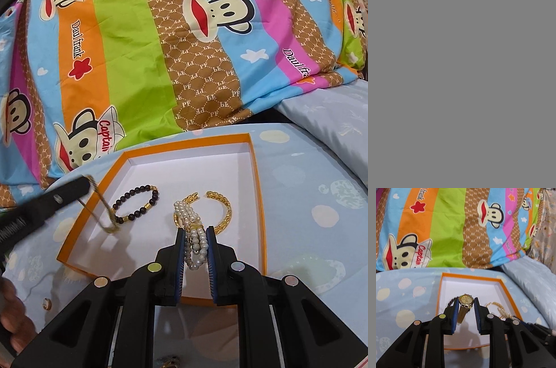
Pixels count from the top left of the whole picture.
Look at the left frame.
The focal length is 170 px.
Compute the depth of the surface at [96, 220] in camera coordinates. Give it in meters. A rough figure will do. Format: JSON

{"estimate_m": 0.22}

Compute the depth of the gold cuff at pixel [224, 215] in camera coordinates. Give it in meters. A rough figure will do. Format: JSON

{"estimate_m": 0.17}

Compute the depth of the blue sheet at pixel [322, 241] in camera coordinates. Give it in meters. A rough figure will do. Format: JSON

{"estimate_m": 0.11}

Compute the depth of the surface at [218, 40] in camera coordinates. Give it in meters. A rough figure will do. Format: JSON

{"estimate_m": 0.31}

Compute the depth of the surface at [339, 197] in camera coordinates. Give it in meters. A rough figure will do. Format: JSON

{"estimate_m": 0.14}

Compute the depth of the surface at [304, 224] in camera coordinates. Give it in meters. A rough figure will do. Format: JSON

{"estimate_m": 0.13}

